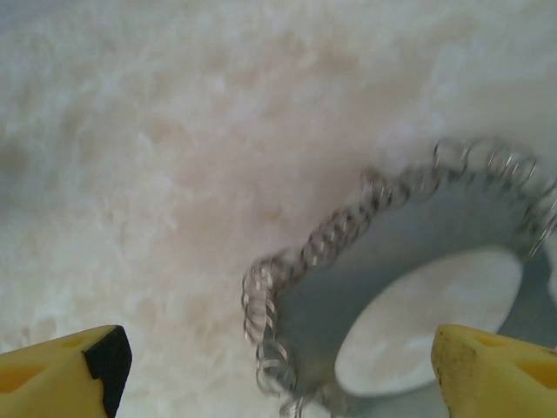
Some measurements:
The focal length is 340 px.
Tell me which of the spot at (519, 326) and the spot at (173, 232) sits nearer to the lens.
The spot at (519, 326).

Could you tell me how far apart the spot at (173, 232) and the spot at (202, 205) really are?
3.1 centimeters.

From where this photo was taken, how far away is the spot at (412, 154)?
21.5 centimeters.

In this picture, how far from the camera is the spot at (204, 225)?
25.5 centimeters.

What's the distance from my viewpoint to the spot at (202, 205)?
26.1 centimeters.

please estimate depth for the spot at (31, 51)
45.2 centimeters.

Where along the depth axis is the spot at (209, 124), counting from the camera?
28.9 centimeters.

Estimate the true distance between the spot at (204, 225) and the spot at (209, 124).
9.1 centimeters.

